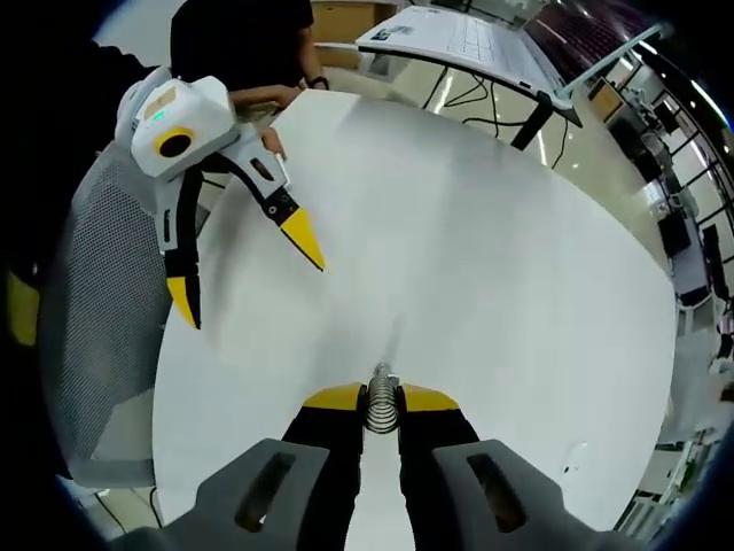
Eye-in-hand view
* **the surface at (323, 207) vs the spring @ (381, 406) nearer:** spring @ (381, 406)
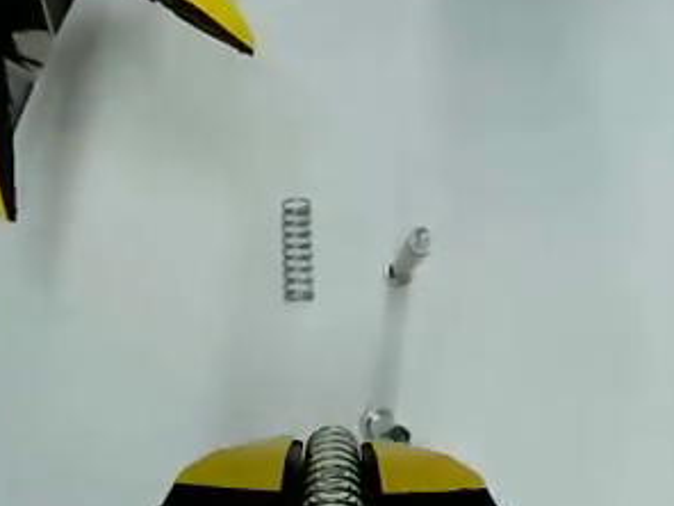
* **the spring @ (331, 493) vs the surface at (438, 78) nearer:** spring @ (331, 493)
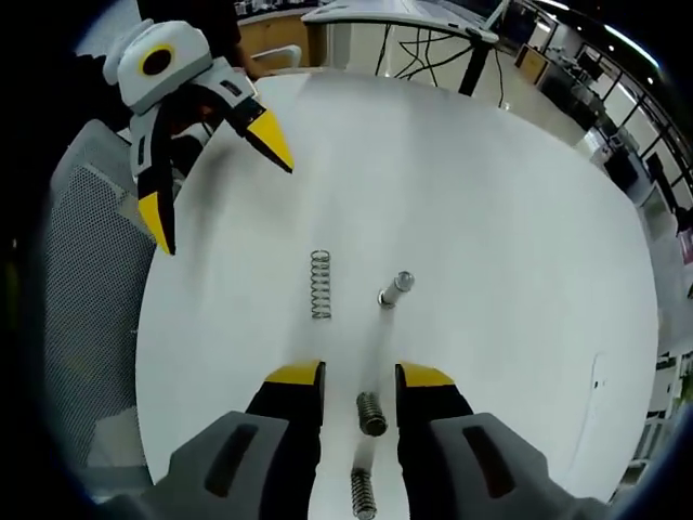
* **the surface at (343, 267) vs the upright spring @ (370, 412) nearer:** upright spring @ (370, 412)
